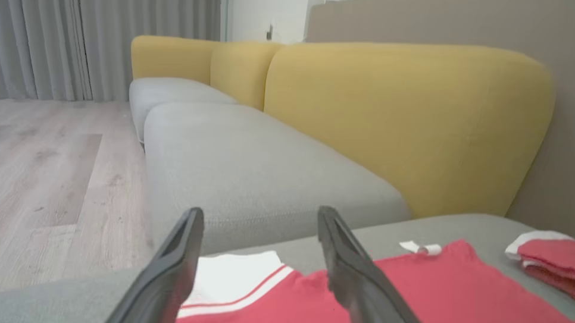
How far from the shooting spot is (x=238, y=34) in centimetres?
280.1

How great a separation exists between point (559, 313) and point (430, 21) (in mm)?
1026

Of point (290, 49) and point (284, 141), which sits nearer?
point (284, 141)

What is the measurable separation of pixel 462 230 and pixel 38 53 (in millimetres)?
3580

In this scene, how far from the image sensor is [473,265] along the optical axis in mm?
379

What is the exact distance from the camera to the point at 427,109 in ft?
2.421

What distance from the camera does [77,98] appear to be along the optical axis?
2.859 meters

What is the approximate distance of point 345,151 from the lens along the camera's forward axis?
991mm

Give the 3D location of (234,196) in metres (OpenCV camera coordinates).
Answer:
(-0.101, 0.066, 0.544)

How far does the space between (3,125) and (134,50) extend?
111.7cm

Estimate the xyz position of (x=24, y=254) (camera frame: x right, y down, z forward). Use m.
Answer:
(-0.778, 0.270, 0.746)

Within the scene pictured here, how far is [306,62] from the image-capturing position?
1228 mm

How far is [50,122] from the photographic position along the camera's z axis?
2.019 m

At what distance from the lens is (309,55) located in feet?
4.063

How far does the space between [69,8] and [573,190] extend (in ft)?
11.969

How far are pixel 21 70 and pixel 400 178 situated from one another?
11.459 ft

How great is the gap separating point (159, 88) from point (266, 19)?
100.5cm

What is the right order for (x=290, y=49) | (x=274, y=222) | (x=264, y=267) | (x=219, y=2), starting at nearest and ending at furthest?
1. (x=264, y=267)
2. (x=274, y=222)
3. (x=290, y=49)
4. (x=219, y=2)

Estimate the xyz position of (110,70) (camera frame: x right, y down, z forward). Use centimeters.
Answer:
(-183.2, -95.2, 292.8)

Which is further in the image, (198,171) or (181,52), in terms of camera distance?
(181,52)

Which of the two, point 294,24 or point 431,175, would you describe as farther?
point 294,24

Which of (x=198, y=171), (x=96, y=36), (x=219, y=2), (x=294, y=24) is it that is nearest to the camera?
(x=198, y=171)

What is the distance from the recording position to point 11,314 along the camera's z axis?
0.220 meters
